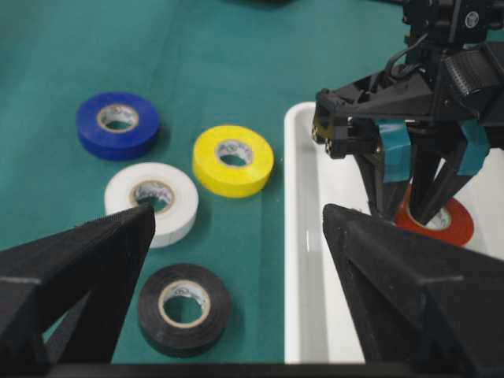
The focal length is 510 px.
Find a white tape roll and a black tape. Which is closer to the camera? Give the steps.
White tape roll: pixel (140, 181), depth ~ 42.2 cm
Black tape: pixel (172, 340), depth ~ 34.1 cm
Compare the depths: 34.1 < 42.2
Closer to the camera: black tape
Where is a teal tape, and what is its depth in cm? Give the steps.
Pixel: (394, 135)
Endpoints: (392, 120), (399, 180)
Size in the image = sqrt((399 - 392)**2 + (180 - 120)**2) = 60 px
Actual size ~ 4.1 cm
Distance from the camera = focal length * actual size / size in the image = 510 * 4.1 / 60 = 34.9 cm
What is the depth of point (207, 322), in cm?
35.4
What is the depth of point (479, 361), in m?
0.078
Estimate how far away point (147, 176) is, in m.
0.426
